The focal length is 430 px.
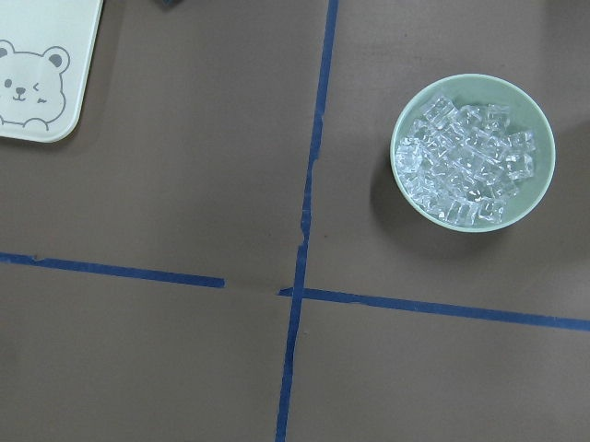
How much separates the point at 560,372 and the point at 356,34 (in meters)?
0.379

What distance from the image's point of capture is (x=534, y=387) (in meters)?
0.394

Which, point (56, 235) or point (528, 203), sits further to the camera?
point (56, 235)

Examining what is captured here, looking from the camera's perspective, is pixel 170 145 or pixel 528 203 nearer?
pixel 528 203

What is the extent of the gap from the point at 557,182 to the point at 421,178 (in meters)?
0.143

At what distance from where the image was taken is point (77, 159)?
0.435 meters

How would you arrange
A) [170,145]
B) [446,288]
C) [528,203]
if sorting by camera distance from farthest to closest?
1. [170,145]
2. [446,288]
3. [528,203]

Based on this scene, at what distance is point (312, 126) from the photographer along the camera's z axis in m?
0.425

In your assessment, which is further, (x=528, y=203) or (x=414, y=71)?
(x=414, y=71)

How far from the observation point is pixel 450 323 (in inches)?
15.85

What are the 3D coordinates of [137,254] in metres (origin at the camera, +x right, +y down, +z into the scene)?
(-0.157, 0.035, 0.424)

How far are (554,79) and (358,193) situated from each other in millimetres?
223

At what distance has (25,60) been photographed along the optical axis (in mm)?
446

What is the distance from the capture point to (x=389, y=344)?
1.325 feet

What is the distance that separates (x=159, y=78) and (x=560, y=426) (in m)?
0.513

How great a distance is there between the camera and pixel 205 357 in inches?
16.22

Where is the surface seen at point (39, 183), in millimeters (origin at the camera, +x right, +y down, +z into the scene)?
(-263, -37, 435)

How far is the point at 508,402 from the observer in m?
0.394

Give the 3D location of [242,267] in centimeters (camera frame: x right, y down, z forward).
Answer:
(-5.2, 4.7, 41.7)

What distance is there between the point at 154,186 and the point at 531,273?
1.231 feet

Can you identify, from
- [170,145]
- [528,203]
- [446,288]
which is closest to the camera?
[528,203]

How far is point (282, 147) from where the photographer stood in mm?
425

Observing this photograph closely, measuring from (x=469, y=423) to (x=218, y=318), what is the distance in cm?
25.4
